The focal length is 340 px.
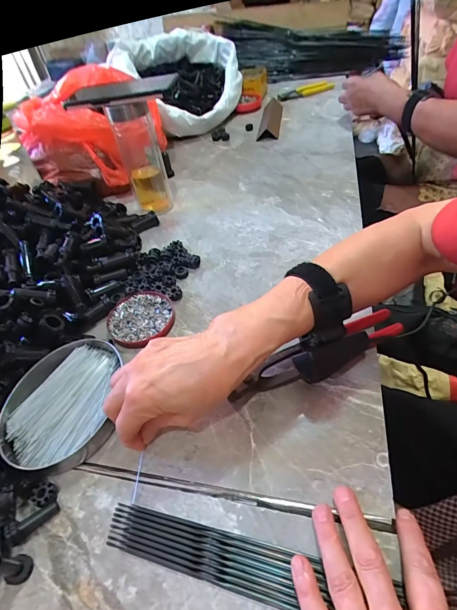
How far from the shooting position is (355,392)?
1.081 ft

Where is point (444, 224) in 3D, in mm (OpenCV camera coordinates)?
(177, -66, 277)

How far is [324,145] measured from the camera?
27.38 inches

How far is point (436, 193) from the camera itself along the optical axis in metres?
0.785

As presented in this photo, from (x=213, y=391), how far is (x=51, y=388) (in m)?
0.193

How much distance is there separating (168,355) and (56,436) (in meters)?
0.147

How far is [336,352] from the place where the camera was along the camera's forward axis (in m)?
0.307

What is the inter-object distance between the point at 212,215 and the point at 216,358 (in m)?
0.362

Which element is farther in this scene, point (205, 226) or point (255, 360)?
point (205, 226)

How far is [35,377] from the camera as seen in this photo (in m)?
0.366

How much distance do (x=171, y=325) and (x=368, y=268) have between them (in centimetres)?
23.2

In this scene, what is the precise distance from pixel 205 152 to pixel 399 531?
0.736m

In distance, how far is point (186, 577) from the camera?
9.73 inches

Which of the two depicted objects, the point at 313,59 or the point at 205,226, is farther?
the point at 313,59

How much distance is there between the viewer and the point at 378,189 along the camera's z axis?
872 mm

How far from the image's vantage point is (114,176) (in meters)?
0.611

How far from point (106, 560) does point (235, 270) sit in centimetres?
34.1

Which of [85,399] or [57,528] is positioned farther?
[85,399]

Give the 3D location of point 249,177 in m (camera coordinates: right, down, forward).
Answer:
(0.041, -0.246, 0.655)

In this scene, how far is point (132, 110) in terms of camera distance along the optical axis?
0.486 metres

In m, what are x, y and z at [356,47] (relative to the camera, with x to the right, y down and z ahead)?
(0.347, -0.696, 0.918)

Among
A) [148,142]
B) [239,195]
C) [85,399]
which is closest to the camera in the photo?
[85,399]

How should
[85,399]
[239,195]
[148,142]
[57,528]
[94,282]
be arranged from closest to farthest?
[57,528], [85,399], [94,282], [148,142], [239,195]
